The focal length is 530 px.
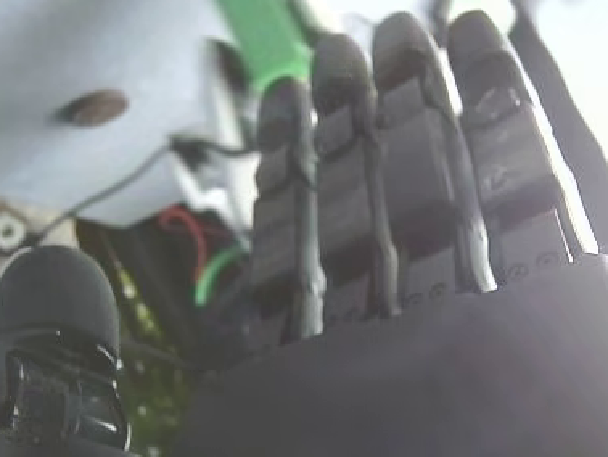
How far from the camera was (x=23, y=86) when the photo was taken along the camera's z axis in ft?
1.121

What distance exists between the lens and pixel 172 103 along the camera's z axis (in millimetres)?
467

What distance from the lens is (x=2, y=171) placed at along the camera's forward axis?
442 mm

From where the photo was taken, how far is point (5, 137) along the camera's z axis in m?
0.394

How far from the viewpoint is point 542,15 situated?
57.4cm

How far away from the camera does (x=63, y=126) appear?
41.7 cm

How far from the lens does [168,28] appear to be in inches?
13.80

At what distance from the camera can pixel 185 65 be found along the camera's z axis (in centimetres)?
41.0
